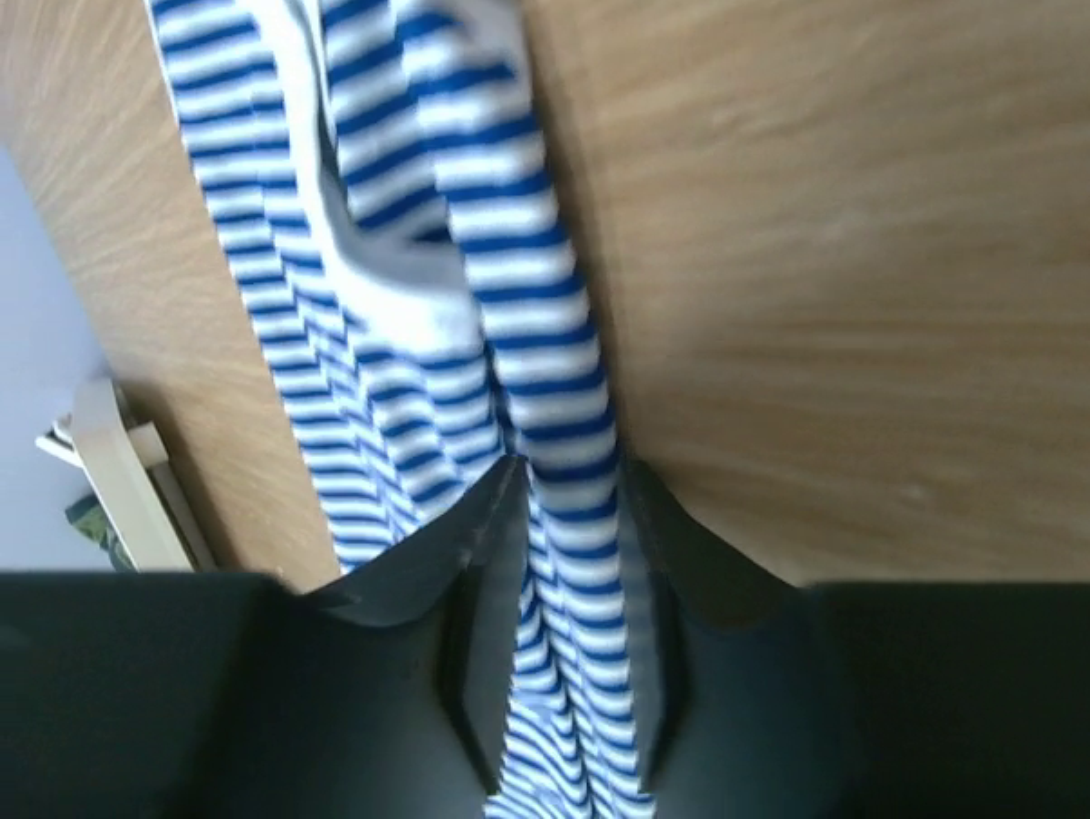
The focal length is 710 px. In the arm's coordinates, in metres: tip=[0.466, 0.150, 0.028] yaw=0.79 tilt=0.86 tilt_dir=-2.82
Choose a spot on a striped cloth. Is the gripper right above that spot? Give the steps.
Striped cloth: at (395, 424)
Going straight down, the gripper lands at: (568, 469)
Offset right in the picture ≈ -0.052 m
Offset up in the picture ≈ -0.010 m, ignoring height (the point only appears above the landing spot because of the viewpoint)
Picture right, in the arm's axes = (cos(yaw), sin(yaw)) = (cos(0.79), sin(0.79)) = (0.704, 0.710)
Picture up, in the arm's axes = (-sin(yaw), cos(yaw)) = (-0.710, 0.704)
Move = offset right · picture right + offset up · picture up = -0.052 · (0.704, 0.710) + (-0.010) · (-0.710, 0.704) = (-0.030, -0.044) m
Target = tip + move = (0.466, 0.150) + (-0.030, -0.044) = (0.436, 0.106) m
Distance to move = √((-0.030)² + (-0.044)²) = 0.053 m
Lined up (within 0.02 m)? 0.053 ≥ 0.02, so no
